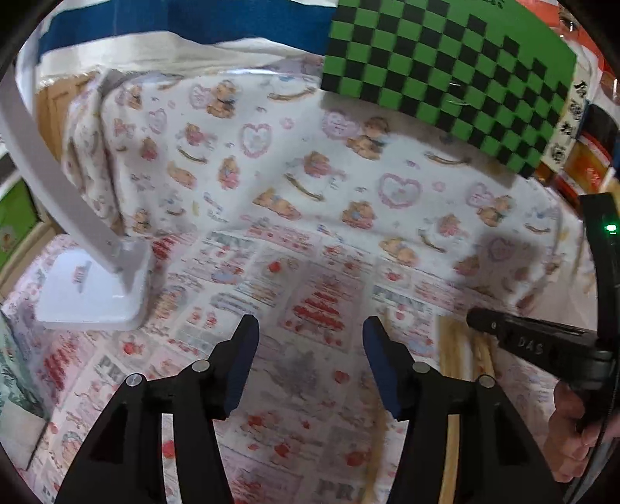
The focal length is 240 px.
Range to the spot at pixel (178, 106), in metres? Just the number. 0.175
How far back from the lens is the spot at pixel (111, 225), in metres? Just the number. 0.291
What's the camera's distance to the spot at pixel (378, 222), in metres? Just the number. 0.212
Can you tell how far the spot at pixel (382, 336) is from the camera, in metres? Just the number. 0.097
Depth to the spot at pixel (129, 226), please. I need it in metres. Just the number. 0.260
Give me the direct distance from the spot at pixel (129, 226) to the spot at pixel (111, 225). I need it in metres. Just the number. 0.086
